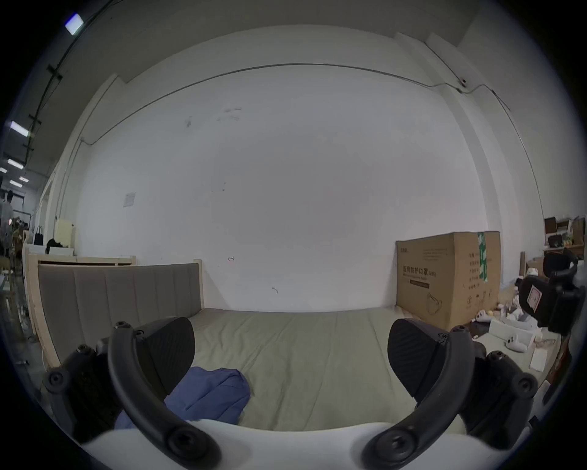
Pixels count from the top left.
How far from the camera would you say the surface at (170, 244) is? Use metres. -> 1.28 m
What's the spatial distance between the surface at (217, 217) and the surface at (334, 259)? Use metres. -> 0.95 m
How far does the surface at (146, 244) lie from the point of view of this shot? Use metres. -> 1.29 m
